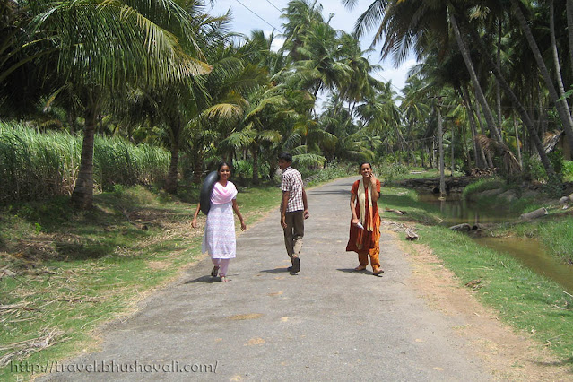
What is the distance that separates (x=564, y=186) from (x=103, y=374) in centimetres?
1912

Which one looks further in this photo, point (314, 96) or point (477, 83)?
point (314, 96)

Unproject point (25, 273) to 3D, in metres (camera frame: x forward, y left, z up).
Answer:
(7.02, 3.85, -1.21)

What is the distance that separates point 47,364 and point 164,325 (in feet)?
3.83

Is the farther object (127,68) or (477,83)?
(477,83)

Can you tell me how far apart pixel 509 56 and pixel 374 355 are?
97.3 ft

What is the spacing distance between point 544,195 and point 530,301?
15246 millimetres

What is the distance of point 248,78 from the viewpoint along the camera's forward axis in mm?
18219

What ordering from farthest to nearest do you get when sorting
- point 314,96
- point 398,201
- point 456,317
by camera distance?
1. point 314,96
2. point 398,201
3. point 456,317

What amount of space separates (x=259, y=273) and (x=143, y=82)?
4387 mm

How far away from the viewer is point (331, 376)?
352 cm

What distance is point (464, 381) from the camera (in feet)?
11.4

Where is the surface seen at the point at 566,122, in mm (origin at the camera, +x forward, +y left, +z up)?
(17719, -10432, 2558)

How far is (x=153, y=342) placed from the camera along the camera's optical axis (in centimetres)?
436

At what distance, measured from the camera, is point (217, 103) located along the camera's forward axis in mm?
18250

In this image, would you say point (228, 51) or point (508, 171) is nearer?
point (228, 51)

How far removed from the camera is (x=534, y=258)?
10.2 m

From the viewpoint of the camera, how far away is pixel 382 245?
31.2 feet

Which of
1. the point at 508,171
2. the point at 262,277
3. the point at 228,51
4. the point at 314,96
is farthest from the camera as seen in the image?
the point at 314,96

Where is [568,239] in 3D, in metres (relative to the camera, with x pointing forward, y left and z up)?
(10.66, -6.33, -1.10)

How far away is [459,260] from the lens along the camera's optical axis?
8047 mm

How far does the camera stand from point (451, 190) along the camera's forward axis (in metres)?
33.4

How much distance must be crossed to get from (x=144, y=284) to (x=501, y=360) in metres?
4.72
